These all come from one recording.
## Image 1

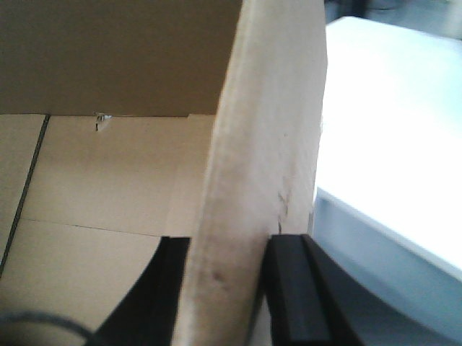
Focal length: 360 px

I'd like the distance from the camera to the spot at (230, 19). 232 mm
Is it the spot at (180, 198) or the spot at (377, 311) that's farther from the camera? The spot at (180, 198)
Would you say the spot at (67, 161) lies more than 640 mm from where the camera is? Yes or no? No
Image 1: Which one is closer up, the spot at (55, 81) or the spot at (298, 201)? The spot at (298, 201)
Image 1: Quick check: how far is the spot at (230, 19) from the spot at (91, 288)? 273 mm
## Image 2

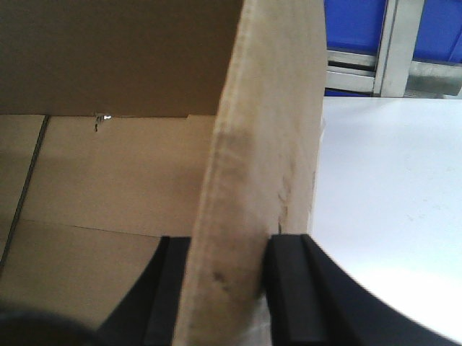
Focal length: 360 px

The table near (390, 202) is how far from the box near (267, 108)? 510 mm
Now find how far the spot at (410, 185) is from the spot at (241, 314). 555 mm
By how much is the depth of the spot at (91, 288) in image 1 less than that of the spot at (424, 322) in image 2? 66 mm
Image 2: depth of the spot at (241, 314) 84 mm
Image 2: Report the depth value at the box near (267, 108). 97 mm
